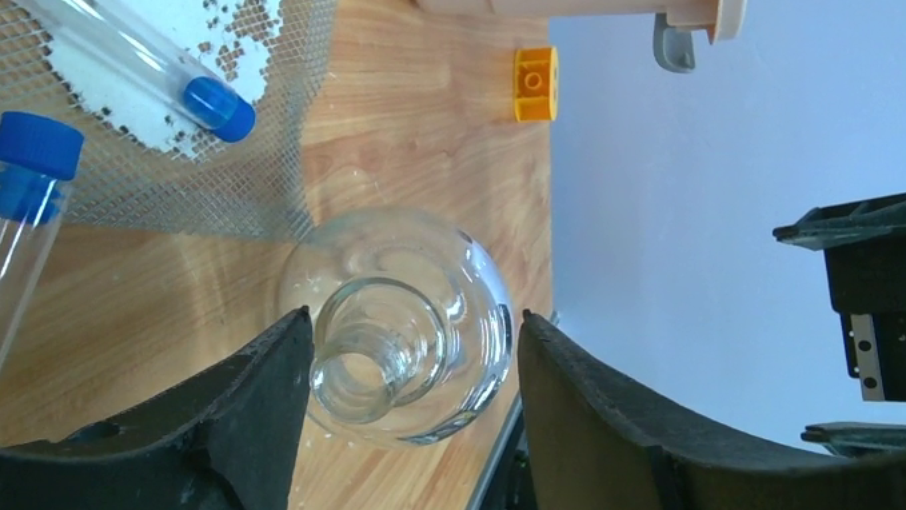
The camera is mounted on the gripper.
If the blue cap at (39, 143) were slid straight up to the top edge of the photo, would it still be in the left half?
yes
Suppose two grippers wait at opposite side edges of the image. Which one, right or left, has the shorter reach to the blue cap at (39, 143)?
left
